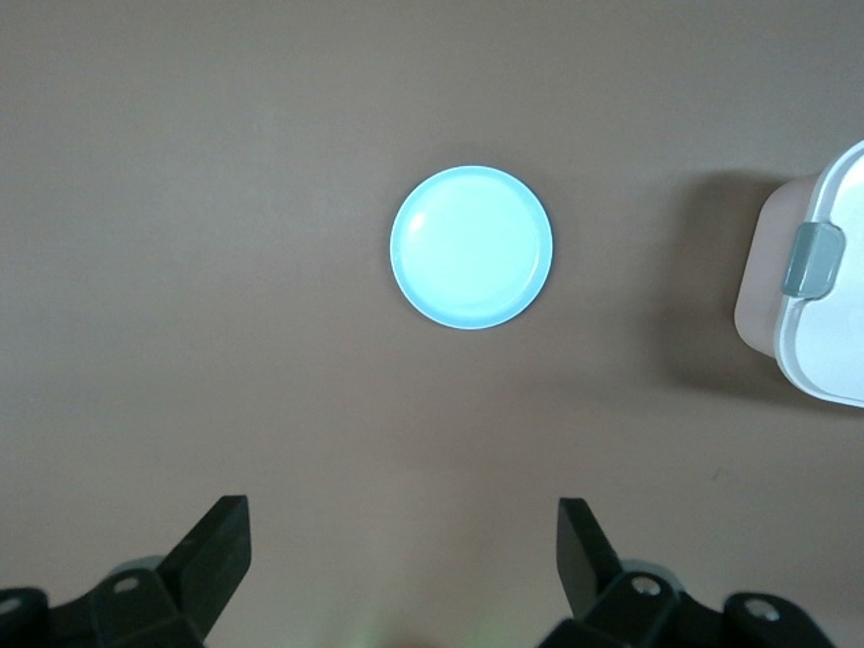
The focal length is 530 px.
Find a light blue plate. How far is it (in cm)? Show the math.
Pixel: (473, 235)
Edges: (471, 166), (471, 328)
Size in pixels = 328 - 166 = 162 px
True size: about 18.5 cm
Distance from the camera = focal length * true size / size in pixels = 530 * 18.5 / 162 = 60.5 cm
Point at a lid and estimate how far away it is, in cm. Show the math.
Pixel: (820, 324)
Edges: (819, 180), (819, 396)
Size in pixels = 396 - 180 = 216 px
True size: about 19.3 cm
Distance from the camera = focal length * true size / size in pixels = 530 * 19.3 / 216 = 47.4 cm
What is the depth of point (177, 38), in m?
0.598
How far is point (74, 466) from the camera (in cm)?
68.9
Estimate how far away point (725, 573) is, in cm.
66.5
